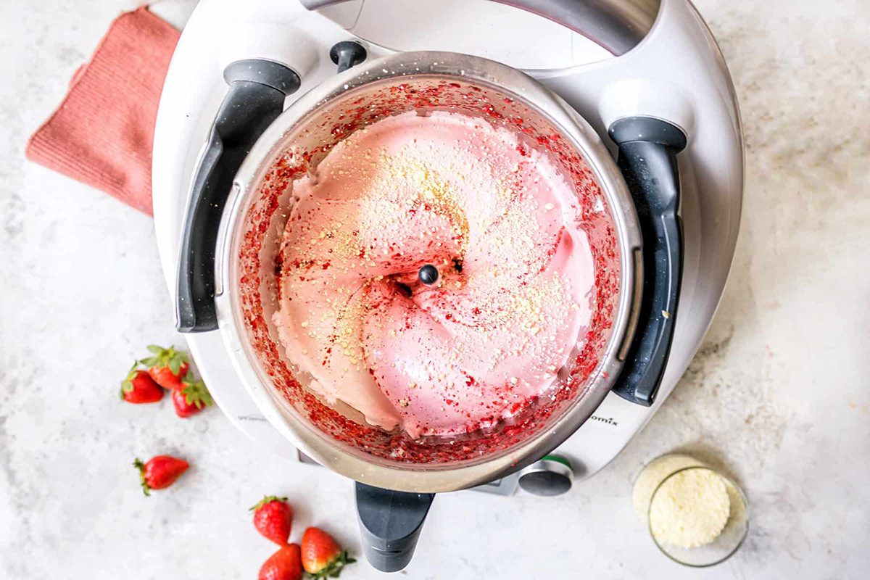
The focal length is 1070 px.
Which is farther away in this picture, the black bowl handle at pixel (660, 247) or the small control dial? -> The small control dial.
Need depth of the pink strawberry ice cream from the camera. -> Around 582 millimeters.
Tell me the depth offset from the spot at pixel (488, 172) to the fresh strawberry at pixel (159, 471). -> Around 160 millimeters.
